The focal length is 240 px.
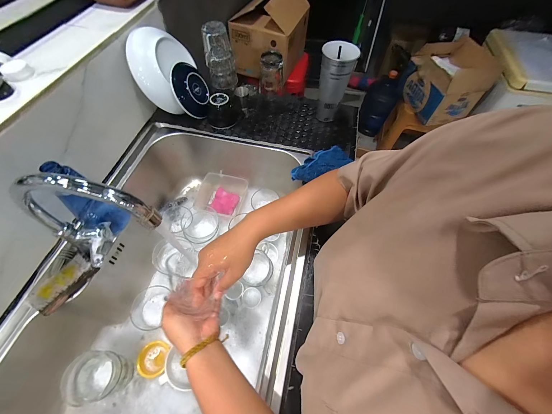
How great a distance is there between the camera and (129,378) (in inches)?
21.05

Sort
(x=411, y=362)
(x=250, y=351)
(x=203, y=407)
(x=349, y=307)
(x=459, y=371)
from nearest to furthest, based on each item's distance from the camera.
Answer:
(x=459, y=371) → (x=411, y=362) → (x=349, y=307) → (x=203, y=407) → (x=250, y=351)

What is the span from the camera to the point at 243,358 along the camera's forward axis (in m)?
0.550

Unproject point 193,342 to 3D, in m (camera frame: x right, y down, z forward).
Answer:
(-0.121, 0.201, 0.352)

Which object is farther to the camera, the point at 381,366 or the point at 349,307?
the point at 349,307

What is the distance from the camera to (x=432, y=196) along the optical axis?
22.9 centimetres

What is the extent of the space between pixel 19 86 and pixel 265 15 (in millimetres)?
931

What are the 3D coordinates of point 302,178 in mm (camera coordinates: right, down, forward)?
(63, -68, 574)

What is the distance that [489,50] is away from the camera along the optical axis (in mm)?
1570

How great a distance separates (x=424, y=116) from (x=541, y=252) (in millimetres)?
1689

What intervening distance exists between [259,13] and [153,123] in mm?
729

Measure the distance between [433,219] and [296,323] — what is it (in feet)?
0.993

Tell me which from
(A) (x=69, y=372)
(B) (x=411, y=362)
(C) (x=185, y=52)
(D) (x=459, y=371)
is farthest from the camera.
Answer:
(C) (x=185, y=52)

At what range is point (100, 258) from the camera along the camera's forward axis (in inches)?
17.01

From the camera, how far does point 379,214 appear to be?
0.280m

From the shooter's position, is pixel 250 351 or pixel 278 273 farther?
pixel 278 273

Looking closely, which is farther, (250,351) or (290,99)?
(290,99)

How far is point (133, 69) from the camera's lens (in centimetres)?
57.4

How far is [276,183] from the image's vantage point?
2.577 ft

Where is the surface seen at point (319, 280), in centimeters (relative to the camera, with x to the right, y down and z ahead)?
(6.0, 10.0, 32.5)

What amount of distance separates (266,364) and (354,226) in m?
0.277

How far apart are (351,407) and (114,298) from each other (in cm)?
59.5

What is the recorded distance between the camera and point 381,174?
32.4cm
